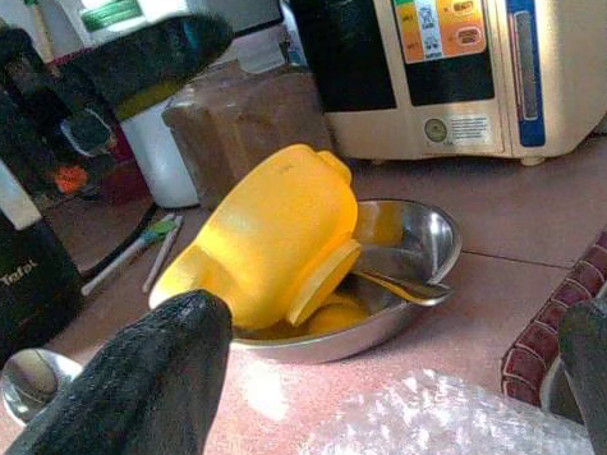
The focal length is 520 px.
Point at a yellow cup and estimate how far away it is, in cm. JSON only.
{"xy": [276, 247], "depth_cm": 24.7}
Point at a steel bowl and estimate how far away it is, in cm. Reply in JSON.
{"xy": [409, 239], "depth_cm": 32.3}
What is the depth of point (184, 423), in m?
0.077
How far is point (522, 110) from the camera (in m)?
0.355
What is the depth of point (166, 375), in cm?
7.1
